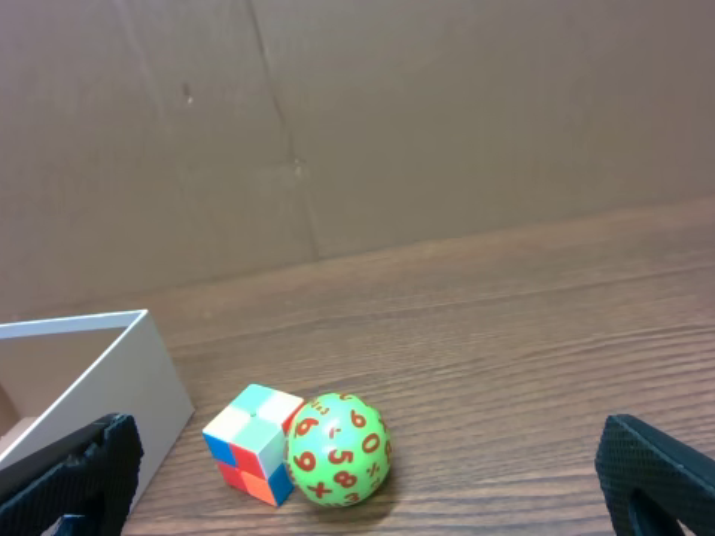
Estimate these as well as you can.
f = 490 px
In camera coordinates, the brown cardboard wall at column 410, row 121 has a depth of 56 centimeters.
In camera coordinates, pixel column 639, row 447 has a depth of 8 centimeters.
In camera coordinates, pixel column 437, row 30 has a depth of 52 centimeters.
